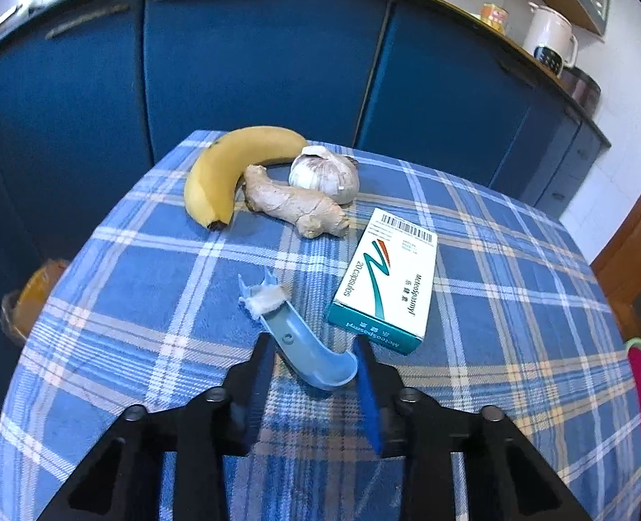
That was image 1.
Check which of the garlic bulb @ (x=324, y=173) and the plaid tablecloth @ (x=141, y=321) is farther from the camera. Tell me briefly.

The garlic bulb is the more distant one.

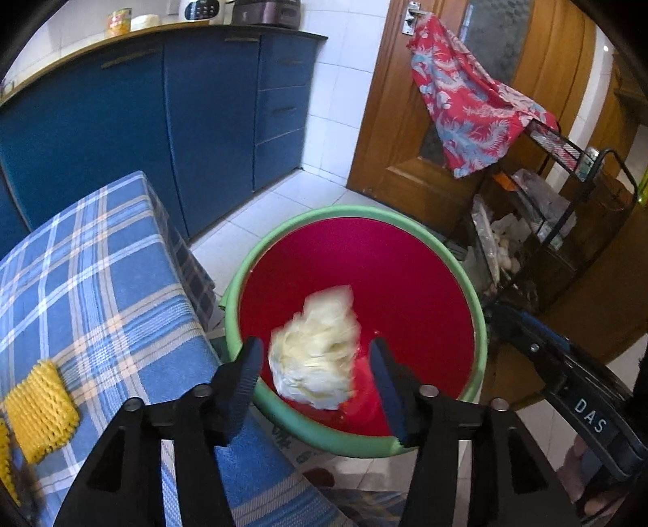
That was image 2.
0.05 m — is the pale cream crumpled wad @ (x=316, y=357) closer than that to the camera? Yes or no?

No.

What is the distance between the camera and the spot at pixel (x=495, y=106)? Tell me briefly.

Roughly 0.491 m.

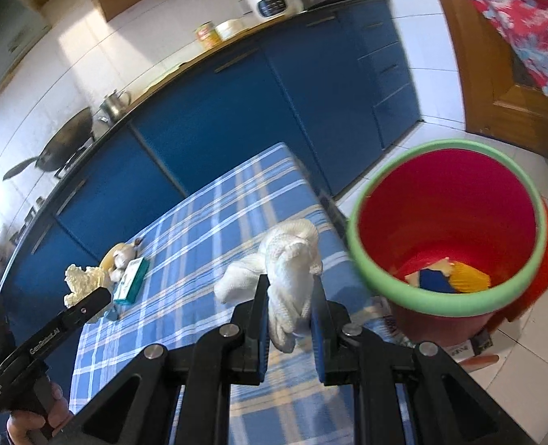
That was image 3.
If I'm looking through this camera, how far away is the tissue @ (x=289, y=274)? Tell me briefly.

0.099 m from the camera.

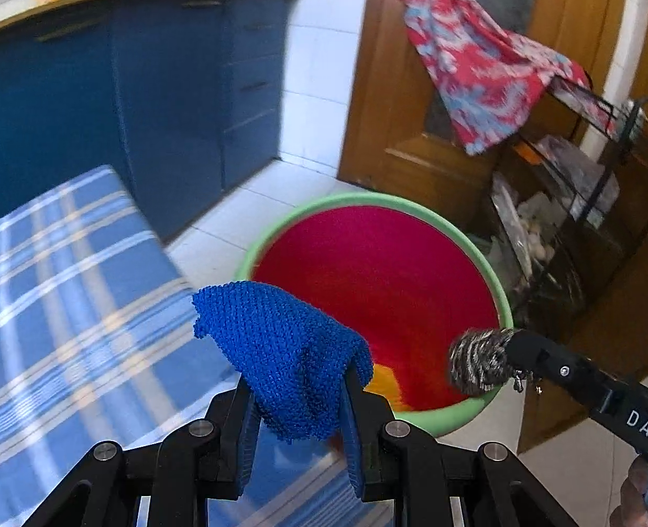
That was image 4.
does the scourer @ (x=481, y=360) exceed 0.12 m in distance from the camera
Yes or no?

Yes.

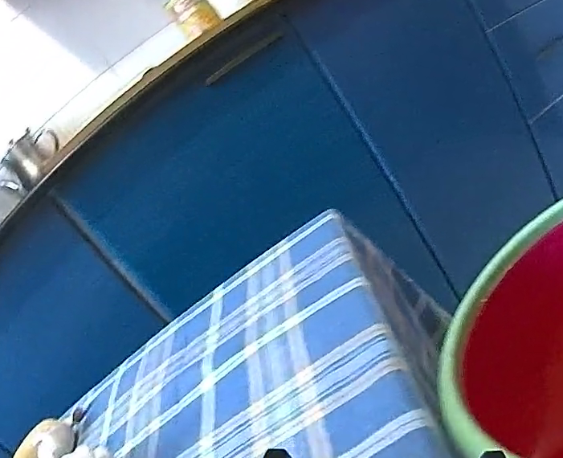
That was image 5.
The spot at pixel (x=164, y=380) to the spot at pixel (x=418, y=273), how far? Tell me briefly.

That's roughly 0.659 m.

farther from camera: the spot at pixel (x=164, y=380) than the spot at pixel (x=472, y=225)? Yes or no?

No.

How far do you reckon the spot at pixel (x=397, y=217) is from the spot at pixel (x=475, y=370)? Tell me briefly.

My estimate is 0.680 m.

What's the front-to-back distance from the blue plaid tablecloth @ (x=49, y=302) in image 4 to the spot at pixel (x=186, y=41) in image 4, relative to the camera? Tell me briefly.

The spot at pixel (x=186, y=41) in image 4 sits 0.474 m further back.

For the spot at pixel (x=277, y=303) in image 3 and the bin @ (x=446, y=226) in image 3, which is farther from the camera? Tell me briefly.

The more distant is the bin @ (x=446, y=226) in image 3.

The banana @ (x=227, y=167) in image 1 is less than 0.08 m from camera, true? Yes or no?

No.

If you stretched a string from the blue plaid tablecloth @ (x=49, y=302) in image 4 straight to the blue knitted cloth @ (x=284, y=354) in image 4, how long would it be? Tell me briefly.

They're about 0.209 m apart.

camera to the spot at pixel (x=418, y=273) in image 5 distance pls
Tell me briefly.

The depth is 0.973 m.

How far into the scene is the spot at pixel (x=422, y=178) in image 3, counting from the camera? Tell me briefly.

0.319 m from the camera.

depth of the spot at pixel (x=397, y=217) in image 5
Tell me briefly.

0.937 m.

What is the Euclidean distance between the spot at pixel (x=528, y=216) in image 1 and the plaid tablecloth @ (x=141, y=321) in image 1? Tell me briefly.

About 0.417 m, straight-line.

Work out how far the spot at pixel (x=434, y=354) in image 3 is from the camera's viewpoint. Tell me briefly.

Depth: 0.058 m.

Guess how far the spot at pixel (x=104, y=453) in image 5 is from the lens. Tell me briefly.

Looks like 0.337 m.

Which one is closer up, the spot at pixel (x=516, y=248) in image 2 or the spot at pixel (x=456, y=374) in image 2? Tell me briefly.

The spot at pixel (x=456, y=374) in image 2 sits closer.

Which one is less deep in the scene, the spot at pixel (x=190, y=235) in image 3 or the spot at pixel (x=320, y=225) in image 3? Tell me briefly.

the spot at pixel (x=320, y=225) in image 3

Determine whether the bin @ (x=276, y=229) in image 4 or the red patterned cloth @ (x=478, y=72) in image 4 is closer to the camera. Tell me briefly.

the bin

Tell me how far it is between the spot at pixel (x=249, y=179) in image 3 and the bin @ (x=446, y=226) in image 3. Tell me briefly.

Just about 0.360 m.

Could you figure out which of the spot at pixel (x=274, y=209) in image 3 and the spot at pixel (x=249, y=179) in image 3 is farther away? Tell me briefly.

The farther one is the spot at pixel (x=249, y=179) in image 3.

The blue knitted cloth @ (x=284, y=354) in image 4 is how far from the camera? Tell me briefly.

About 0.096 m from the camera.

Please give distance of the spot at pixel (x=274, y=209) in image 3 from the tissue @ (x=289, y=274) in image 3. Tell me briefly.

Close to 0.238 m.

